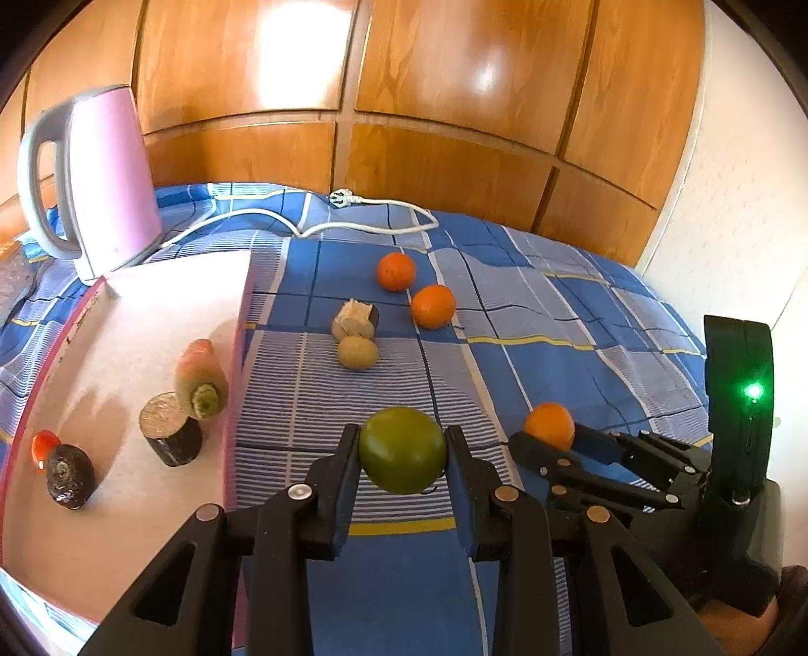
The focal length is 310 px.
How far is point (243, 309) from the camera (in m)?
0.21
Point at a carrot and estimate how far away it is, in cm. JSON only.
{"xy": [201, 376], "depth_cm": 12.1}
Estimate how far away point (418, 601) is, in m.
0.11
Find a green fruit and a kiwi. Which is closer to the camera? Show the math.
Green fruit: pixel (403, 450), depth ≈ 10.0 cm
Kiwi: pixel (357, 352), depth ≈ 21.1 cm
Compare the depths: 10.0 < 21.1
Closer: green fruit
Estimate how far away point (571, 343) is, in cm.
30.0
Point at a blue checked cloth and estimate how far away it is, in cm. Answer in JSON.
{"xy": [556, 323], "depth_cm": 32.1}
